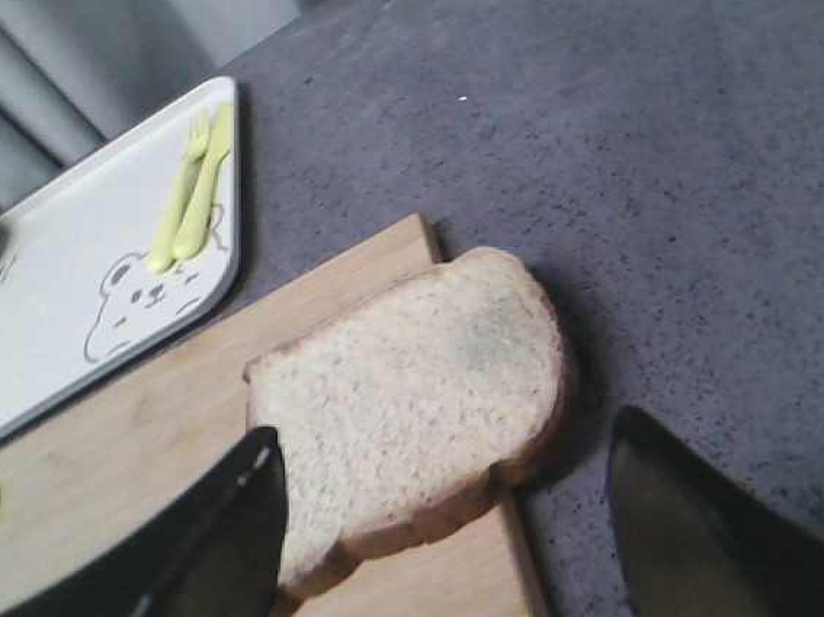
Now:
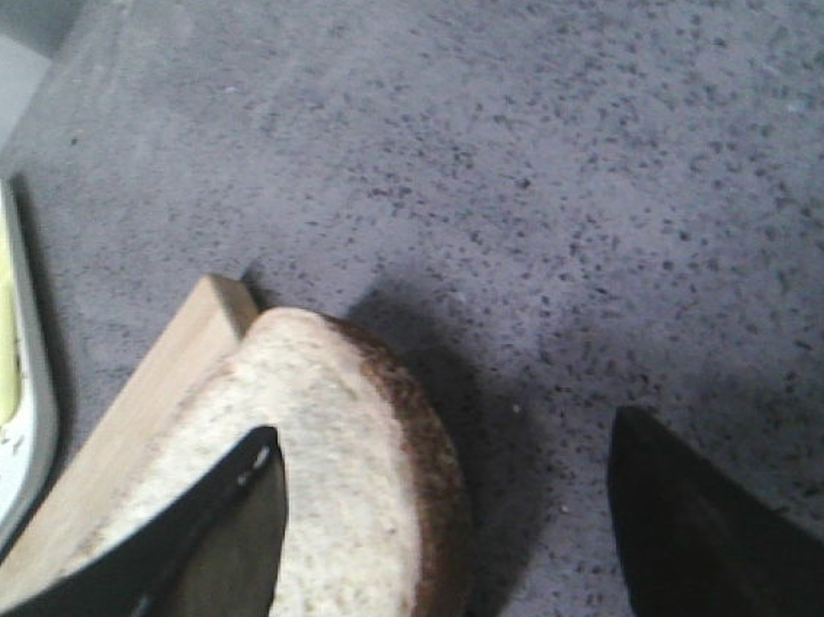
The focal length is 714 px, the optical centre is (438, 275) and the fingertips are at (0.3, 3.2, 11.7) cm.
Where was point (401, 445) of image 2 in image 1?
[557, 347]
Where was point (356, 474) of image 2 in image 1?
[520, 355]
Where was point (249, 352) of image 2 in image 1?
[459, 266]
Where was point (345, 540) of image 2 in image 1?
[500, 388]
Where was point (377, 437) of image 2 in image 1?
[541, 339]
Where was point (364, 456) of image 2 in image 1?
[528, 347]
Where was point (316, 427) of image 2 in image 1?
[497, 322]
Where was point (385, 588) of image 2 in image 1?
[522, 419]
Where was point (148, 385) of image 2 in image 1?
[347, 267]
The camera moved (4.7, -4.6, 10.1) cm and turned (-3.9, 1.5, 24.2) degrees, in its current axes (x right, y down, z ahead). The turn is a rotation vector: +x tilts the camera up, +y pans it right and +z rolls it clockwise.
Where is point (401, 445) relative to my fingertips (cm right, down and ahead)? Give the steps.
Match in image 1: (557, 347)
Lens distortion: small
Without the rotation = (557, 347) rotated by (3.9, -1.5, -24.2) degrees = (547, 249)
Parallax in y = 249 − 445 = -196 px
Pixels from centre = 249 − 275 = -26 px
Depth = (focal length × move down − pixels from centre × move ahead) ÷ parallax = (714 × (-4.6) − (-26) × 10.1) ÷ (-196) = (-3284.4 − (-262.6)) ÷ (-196) = -3021.8 ÷ (-196) = 15.4 cm
Right of the camera = (x − centre x) × depth ÷ focal length = (401 − 438) × 15.4 ÷ 714 = -0.8 cm
Down from the camera = (y − centre y) × depth ÷ focal length = (445 − 275) × 15.4 ÷ 714 = 3.7 cm
From the fingertips = (right, down, depth) − fingertips = (-0.8, 3.7, 15.4) − (0.3, 3.2, 11.7) = (-1.1, 0.5, 3.7) cm
Would closing now pinch that exact spot? no
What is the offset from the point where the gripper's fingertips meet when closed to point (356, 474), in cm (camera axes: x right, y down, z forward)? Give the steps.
Match in image 1: (520, 355)
Lens distortion: small
Without the rotation = (520, 355) rotated by (3.9, -1.5, -24.2) degrees = (517, 271)
Parallax in y = 271 − 474 = -203 px
Pixels from centre = 271 − 275 = -4 px
Depth = (focal length × move down − pixels from centre × move ahead) ÷ parallax = (714 × (-4.6) − (-4) × 10.1) ÷ (-203) = (-3284.4 − (-40.4)) ÷ (-203) = -3244 ÷ (-203) = 16.0 cm
Right of the camera = (x − centre x) × depth ÷ focal length = (356 − 438) × 16.0 ÷ 714 = -1.8 cm
Down from the camera = (y − centre y) × depth ÷ focal length = (474 − 275) × 16.0 ÷ 714 = 4.5 cm
From the fingertips = (right, down, depth) − fingertips = (-1.8, 4.5, 16.0) − (0.3, 3.2, 11.7) = (-2.1, 1.3, 4.3) cm
Would closing now pinch that exact spot? no
